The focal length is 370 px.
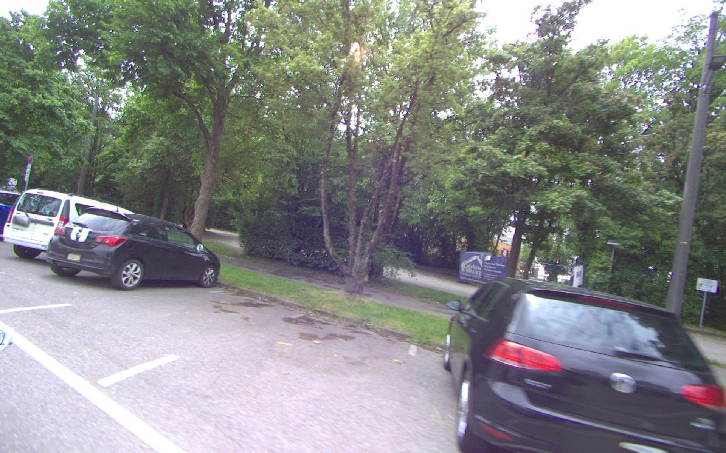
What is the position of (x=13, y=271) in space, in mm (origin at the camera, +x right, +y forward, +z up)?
(-6702, 7119, -652)

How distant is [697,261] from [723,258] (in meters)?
1.23

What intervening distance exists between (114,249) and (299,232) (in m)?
10.2

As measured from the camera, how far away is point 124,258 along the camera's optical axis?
7.02m

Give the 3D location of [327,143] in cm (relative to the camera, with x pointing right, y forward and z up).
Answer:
(-90, 905, 218)

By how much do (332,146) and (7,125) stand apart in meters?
21.7

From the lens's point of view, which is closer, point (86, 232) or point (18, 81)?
point (86, 232)

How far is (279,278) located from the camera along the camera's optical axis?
40.5 feet

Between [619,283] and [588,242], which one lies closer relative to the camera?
[619,283]

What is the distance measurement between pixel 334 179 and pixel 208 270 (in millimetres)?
7266

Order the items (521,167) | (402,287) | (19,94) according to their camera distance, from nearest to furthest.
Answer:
1. (521,167)
2. (402,287)
3. (19,94)

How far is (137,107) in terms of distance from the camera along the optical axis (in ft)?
48.0

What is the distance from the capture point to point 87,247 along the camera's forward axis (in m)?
6.94

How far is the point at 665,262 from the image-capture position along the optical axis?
1694 cm

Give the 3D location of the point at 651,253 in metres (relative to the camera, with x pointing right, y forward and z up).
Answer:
(13.54, 17.63, -0.76)

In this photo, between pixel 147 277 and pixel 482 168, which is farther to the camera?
pixel 482 168

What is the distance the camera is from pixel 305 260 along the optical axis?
17016mm

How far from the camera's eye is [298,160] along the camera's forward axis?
18491 millimetres

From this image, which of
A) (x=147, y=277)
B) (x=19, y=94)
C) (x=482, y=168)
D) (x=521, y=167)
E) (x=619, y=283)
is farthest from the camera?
(x=19, y=94)

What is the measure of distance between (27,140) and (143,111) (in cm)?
1198

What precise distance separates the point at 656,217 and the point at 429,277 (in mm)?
15077

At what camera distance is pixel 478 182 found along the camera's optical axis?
11.8 meters

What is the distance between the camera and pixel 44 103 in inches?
826
